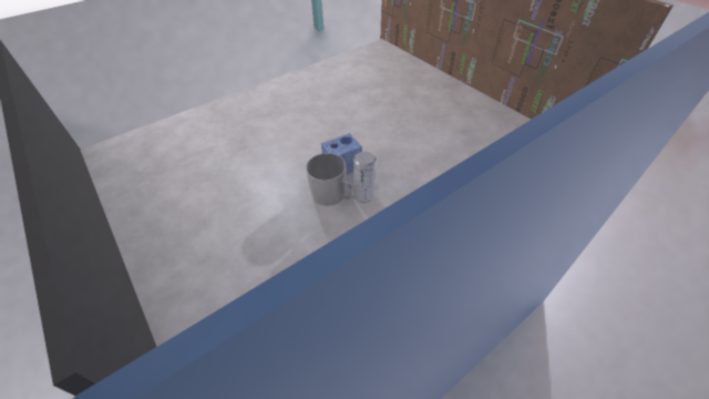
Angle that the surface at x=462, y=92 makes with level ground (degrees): 0 deg
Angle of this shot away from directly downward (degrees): 42 deg
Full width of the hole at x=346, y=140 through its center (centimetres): 3.5 centimetres
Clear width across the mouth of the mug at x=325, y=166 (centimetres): 9.6 centimetres
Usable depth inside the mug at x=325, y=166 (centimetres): 9.0 centimetres
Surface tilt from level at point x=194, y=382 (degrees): 90 deg
